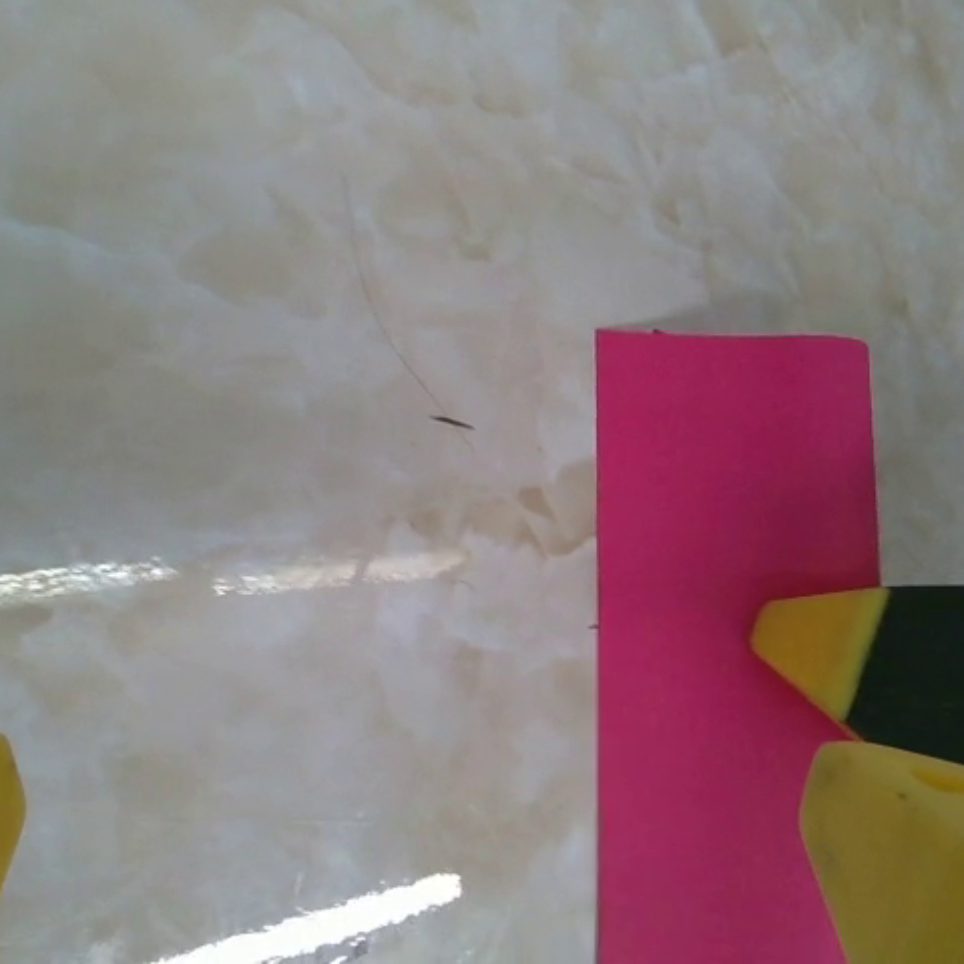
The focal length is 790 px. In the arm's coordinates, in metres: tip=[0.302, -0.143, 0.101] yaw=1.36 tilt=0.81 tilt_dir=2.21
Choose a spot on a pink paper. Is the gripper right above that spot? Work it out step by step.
Pink paper: pixel (734, 440)
Where the gripper would land: (175, 692)
Gap right in the image: about 0.186 m
Gap up in the image: about 0.072 m
Image right, in the arm's axes = (cos(yaw), sin(yaw)) = (cos(1.36), sin(1.36)) = (0.209, 0.978)
Image up, in the arm's axes = (-sin(yaw), cos(yaw)) = (-0.978, 0.209)
Move = gap right * image right + gap up * image up = 0.186 * (0.209, 0.978) + 0.072 * (-0.978, 0.209) = (-0.032, 0.197) m
Goal = tip + move = (0.302, -0.143) + (-0.032, 0.197) = (0.270, 0.054) m
Distance to move = sqrt((-0.032)^2 + 0.197^2) = 0.200 m
Lined up (within 0.02 m)? 0.200 >= 0.02, so no
